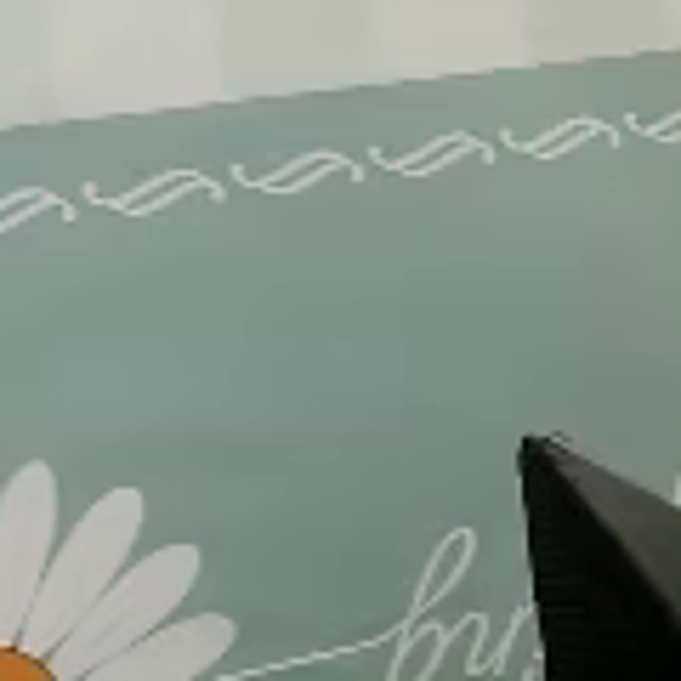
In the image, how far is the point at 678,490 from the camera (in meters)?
0.355

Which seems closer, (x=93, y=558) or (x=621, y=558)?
(x=621, y=558)

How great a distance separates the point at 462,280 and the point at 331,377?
0.040 m

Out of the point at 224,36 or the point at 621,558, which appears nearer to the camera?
the point at 621,558

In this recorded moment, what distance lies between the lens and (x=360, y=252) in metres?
0.325

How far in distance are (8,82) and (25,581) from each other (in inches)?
4.37

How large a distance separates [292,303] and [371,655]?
0.282 feet

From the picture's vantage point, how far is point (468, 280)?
33.4 cm

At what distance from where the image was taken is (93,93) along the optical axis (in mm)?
303

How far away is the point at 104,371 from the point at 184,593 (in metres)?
0.054

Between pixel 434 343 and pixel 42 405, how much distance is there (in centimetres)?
9.5

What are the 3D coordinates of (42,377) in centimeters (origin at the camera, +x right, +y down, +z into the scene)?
(-6.6, 0.8, 30.1)

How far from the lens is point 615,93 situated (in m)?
0.345

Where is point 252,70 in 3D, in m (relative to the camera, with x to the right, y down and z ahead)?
(-0.020, -0.063, 0.315)

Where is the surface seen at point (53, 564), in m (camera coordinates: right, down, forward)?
(-0.064, 0.050, 0.304)

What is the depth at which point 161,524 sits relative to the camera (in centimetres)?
31.1

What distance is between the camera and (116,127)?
30.5cm

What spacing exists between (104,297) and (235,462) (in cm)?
4.9

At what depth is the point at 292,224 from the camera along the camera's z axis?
319 mm

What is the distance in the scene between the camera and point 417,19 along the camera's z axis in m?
0.327
